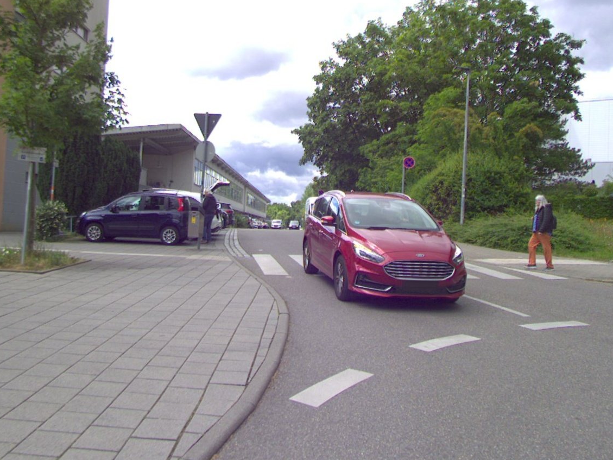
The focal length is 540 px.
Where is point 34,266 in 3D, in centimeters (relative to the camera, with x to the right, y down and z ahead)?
(-488, 63, 937)

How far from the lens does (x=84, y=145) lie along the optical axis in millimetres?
17487

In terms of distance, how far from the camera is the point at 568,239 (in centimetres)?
1699

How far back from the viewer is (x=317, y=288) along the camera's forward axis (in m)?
8.86

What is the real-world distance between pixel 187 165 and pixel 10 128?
43.0 meters

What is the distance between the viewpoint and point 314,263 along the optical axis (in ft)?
35.3

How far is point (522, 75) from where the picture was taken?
101 feet

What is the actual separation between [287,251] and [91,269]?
617 cm

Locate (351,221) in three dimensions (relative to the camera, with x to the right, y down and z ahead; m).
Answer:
(0.68, -0.12, 8.40)

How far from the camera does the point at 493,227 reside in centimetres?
1815

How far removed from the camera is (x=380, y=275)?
7.58 meters

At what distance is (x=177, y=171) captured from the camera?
170 feet

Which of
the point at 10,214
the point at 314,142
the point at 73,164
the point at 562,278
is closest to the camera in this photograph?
the point at 562,278

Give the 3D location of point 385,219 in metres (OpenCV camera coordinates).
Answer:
(1.39, -0.19, 9.76)

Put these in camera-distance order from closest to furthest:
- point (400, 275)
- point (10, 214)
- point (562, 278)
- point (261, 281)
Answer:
point (400, 275) → point (261, 281) → point (562, 278) → point (10, 214)

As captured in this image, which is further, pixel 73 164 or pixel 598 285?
pixel 73 164

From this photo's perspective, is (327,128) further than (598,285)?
Yes

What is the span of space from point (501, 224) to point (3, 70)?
15.0m

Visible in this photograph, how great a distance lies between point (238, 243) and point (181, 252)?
4033 millimetres

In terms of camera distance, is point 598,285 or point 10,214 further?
point 10,214

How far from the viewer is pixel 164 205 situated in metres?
15.9

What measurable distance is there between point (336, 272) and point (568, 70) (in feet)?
104

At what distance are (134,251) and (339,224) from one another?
636 centimetres
